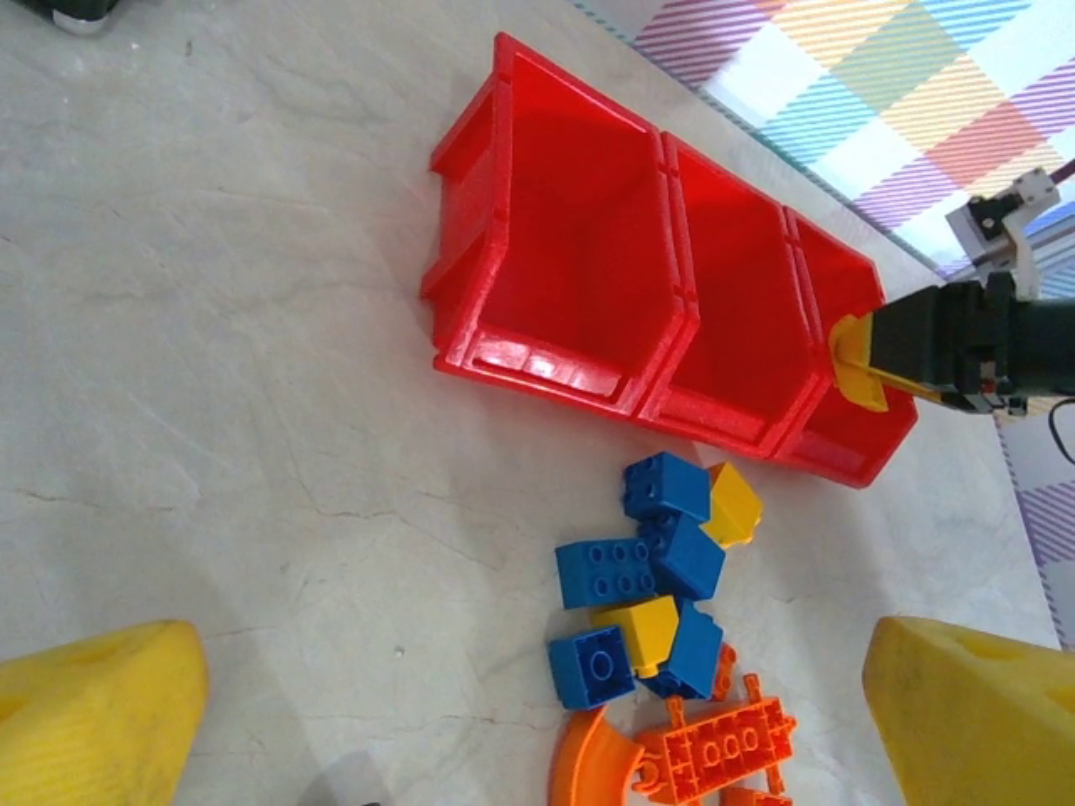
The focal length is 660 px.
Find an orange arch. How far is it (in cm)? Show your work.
Pixel: (588, 763)
Endpoints: (553, 756), (639, 756)
Apparent span = 639 - 553 = 86 px
True span ≈ 4.1 cm
Depth = focal length × true span / apparent span = 660 × 4.1 / 86 = 31.5 cm
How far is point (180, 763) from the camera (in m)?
0.09
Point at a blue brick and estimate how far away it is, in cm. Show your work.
Pixel: (608, 568)
Endpoints: (608, 539), (618, 606)
Apparent span = √((618 - 608)² + (606 - 539)²) = 68 px
True span ≈ 3.4 cm
Depth = focal length × true span / apparent span = 660 × 3.4 / 68 = 33.0 cm
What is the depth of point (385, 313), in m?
0.34
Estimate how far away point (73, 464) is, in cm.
23.7
